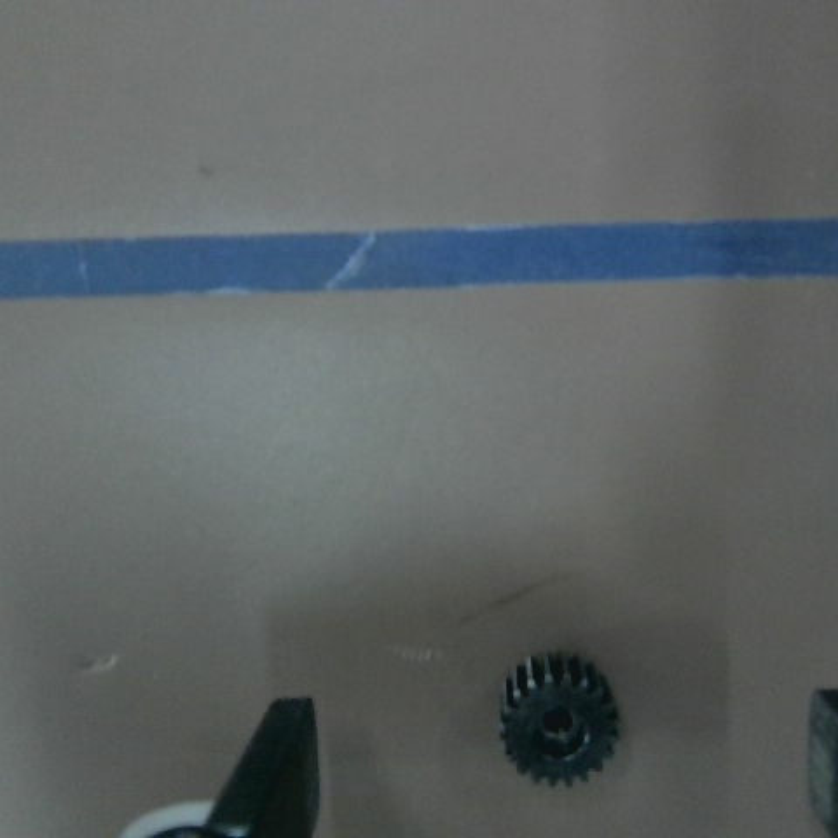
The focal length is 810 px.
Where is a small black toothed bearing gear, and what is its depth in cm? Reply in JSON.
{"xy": [556, 702], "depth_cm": 15.0}
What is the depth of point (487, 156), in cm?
14.1
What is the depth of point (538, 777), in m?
0.152
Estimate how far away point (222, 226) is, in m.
0.143
